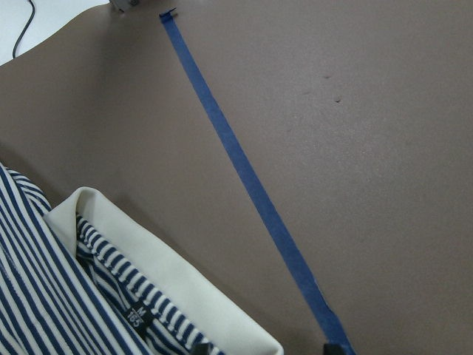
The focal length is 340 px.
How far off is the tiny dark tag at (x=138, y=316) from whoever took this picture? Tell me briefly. Estimated at 181 mm.
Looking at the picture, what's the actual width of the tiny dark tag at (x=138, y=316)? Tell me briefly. About 13 mm across.
